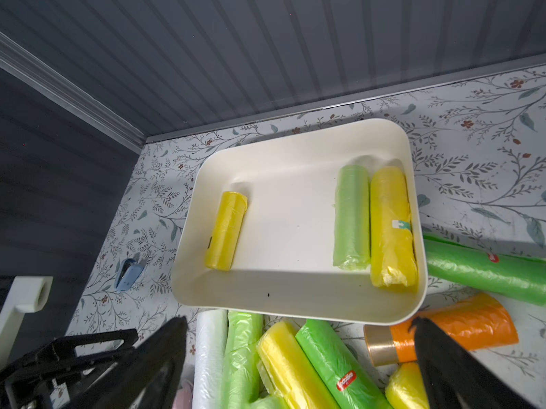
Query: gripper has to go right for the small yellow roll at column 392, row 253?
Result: yep
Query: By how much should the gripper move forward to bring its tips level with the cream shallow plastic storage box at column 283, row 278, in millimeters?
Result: 216 millimeters
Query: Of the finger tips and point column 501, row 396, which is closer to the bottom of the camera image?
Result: point column 501, row 396
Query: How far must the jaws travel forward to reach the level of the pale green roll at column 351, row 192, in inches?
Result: 9.6 inches
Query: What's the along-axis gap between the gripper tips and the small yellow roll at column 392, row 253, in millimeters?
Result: 165 millimeters
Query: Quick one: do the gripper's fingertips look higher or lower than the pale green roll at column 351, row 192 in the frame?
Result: lower
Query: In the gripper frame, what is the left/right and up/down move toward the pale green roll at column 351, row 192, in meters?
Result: 0.071 meters right and 0.052 meters down
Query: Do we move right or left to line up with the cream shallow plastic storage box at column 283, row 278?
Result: left
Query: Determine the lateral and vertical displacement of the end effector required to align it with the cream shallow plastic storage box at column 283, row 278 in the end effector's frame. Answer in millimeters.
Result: 32 millimeters left and 183 millimeters down
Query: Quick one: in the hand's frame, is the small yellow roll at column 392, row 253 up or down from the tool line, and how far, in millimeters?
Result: 93 millimeters down
